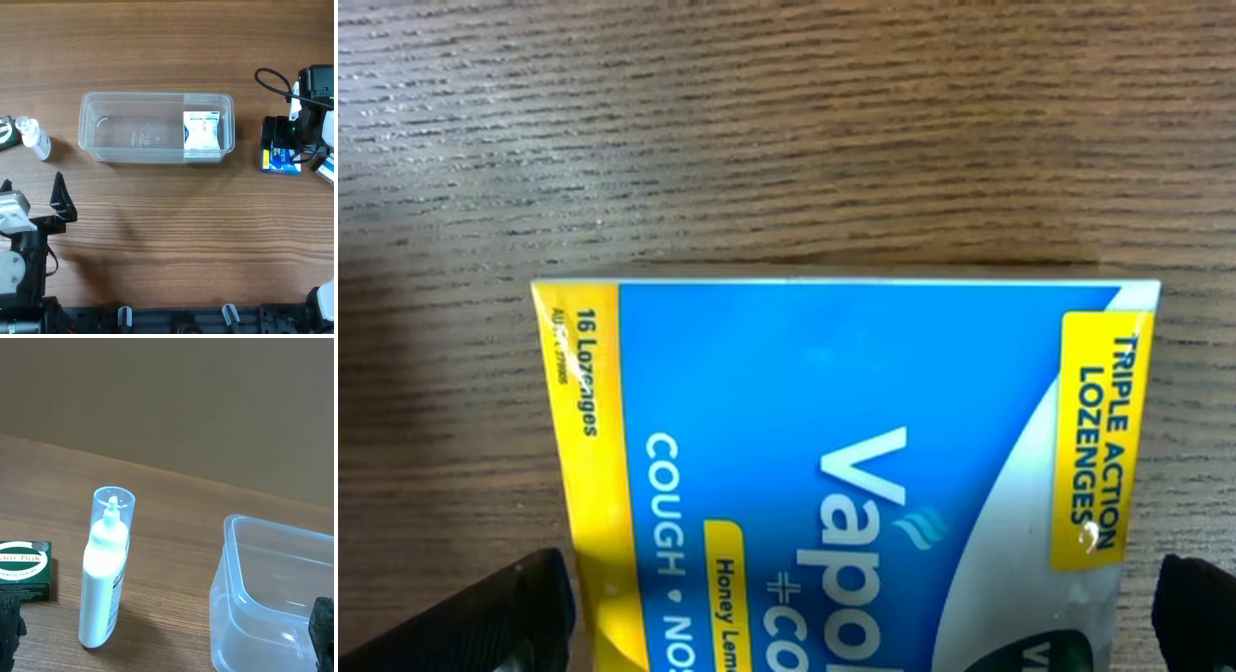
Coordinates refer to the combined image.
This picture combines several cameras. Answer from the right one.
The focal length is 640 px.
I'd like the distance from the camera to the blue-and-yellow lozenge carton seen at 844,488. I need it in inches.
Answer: ~3.3 inches
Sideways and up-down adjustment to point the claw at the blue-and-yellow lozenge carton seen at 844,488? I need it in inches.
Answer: left: 0.2 inches, then up: 0.8 inches
